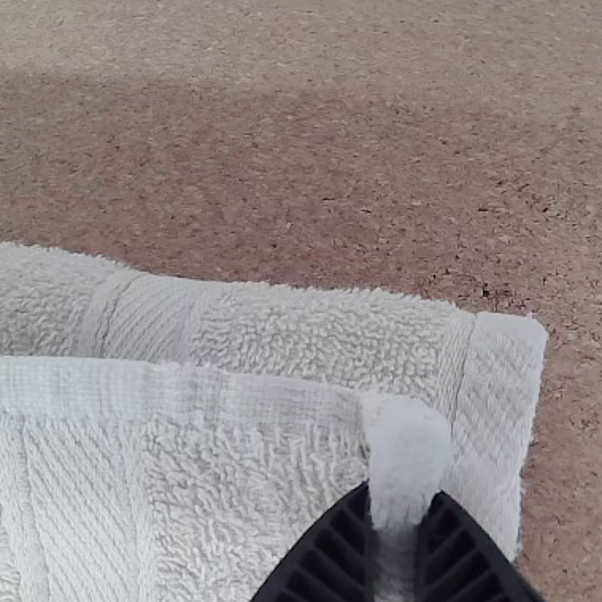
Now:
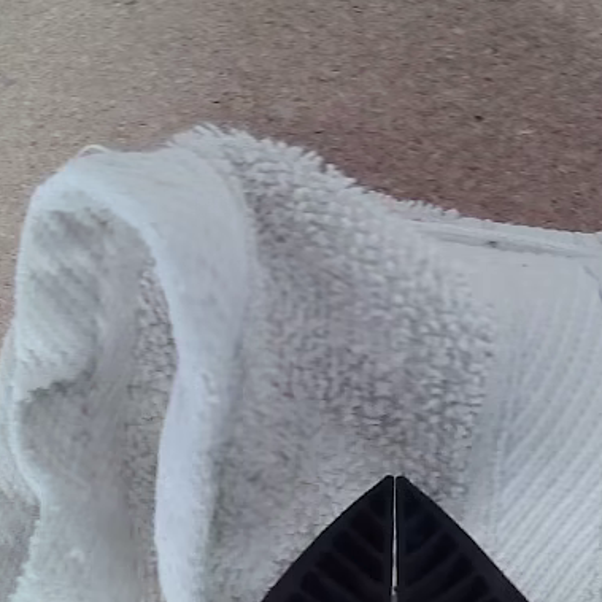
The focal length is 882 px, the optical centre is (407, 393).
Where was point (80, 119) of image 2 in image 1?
out of view
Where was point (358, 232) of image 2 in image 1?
out of view
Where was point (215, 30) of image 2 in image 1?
out of view
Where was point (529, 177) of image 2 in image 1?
out of view
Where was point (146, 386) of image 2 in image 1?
out of view
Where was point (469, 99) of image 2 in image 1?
out of view
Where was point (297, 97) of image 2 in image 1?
out of view
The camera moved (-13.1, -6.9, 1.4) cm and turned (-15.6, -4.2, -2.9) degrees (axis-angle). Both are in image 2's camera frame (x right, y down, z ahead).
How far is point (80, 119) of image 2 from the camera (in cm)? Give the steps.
In image 1: out of view, so can't triangulate
Depth by eye ≈ 17.2 cm
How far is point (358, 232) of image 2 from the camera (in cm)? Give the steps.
In image 1: out of view, so can't triangulate
Depth by eye ≈ 15.8 cm
